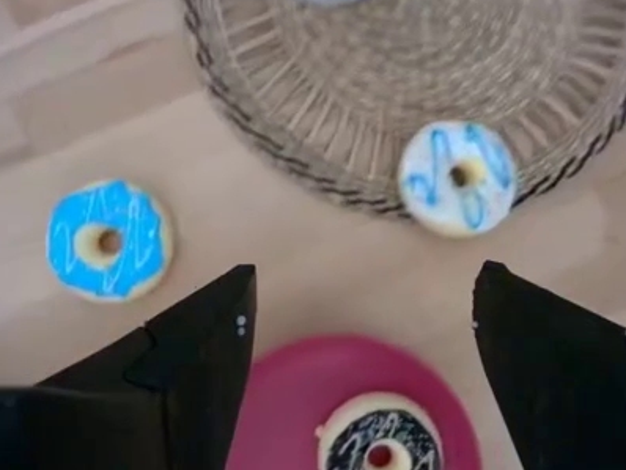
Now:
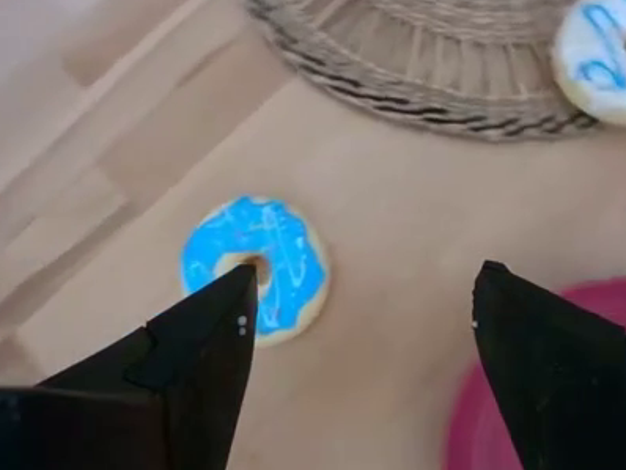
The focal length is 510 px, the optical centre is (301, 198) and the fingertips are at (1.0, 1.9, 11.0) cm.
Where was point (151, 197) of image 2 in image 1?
[47, 148]
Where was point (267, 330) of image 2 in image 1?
[102, 293]
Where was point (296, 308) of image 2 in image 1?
[130, 284]
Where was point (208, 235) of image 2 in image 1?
[80, 203]
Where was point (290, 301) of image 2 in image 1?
[127, 277]
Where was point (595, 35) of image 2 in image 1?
[430, 155]
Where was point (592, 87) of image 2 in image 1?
[411, 194]
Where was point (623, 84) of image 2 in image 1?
[432, 200]
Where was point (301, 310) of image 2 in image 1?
[134, 286]
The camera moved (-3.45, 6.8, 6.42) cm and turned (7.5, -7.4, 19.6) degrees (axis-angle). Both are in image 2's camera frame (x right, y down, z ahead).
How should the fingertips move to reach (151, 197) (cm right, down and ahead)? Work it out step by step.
Match in image 1: (47, 148)
Lens distortion: small
Without the rotation = (47, 148) rotated by (-7.5, 7.4, -19.6) degrees = (131, 288)
Parallax in y = 288 - 197 = 91 px
Pixels from centre = 288 - 198 = 90 px
Depth = (focal length * move down - pixels from centre * move ahead) / parallax = (510 * 6.8 - 90 * 6.42) / 91 = (3468 - 577.8) / 91 = 2890.2 / 91 = 31.8 cm
Right of the camera = (x - centre x) * depth / focal length = (151 - 301) * 31.8 / 510 = -9.4 cm
Down from the camera = (y - centre y) * depth / focal length = (197 - 198) * 31.8 / 510 = -0.1 cm
From the fingertips = (right, down, depth) - fingertips = (-9.4, -0.1, 31.8) - (1.0, 1.9, 11.0) = (-10.4, -2.0, 20.8) cm
Between the fingers? no
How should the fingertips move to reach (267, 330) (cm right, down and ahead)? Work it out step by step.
Match in image 1: (102, 293)
Lens distortion: small
Without the rotation = (102, 293) rotated by (-7.5, 7.4, -19.6) degrees = (221, 410)
Parallax in y = 410 - 330 = 80 px
Pixels from centre = 410 - 198 = 212 px
Depth = (focal length * move down - pixels from centre * move ahead) / parallax = (510 * 6.8 - 212 * 6.42) / 80 = (3468 - 1361.04) / 80 = 2106.96 / 80 = 26.3 cm
Right of the camera = (x - centre x) * depth / focal length = (267 - 301) * 26.3 / 510 = -1.8 cm
Down from the camera = (y - centre y) * depth / focal length = (330 - 198) * 26.3 / 510 = 6.8 cm
From the fingertips = (right, down, depth) - fingertips = (-1.8, 6.8, 26.3) - (1.0, 1.9, 11.0) = (-2.8, 4.9, 15.3) cm
Between the fingers? no
